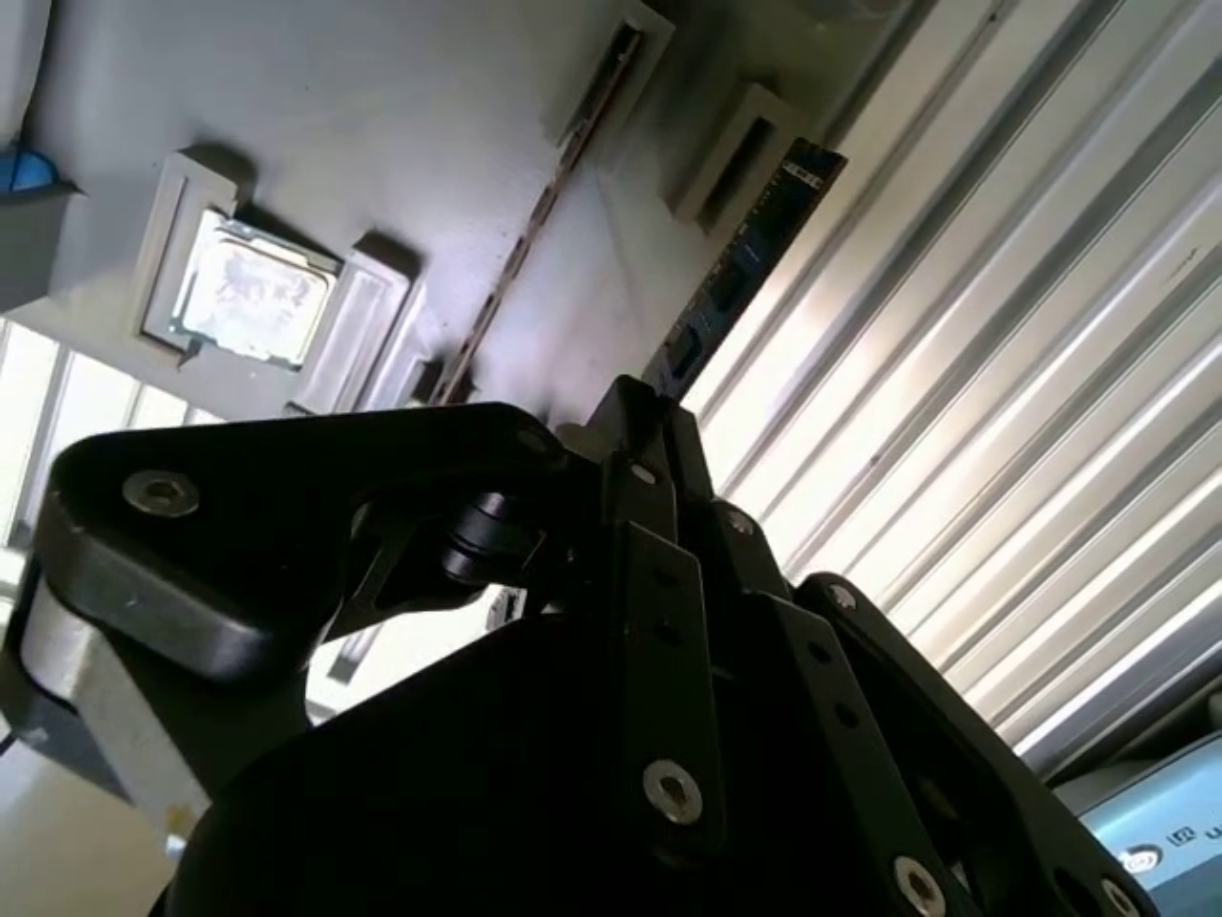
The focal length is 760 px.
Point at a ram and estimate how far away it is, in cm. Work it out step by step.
Pixel: (749, 243)
Edges: (658, 389), (822, 149)
Size in the image = √((822 - 658)² + (389 - 149)²) = 291 px
Real size ≈ 5.5 cm
Distance from the camera = focal length · real size / size in the image = 760 · 5.5 / 291 = 14.4 cm
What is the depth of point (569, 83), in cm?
18.6
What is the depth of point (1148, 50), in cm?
18.9
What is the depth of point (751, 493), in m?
0.250
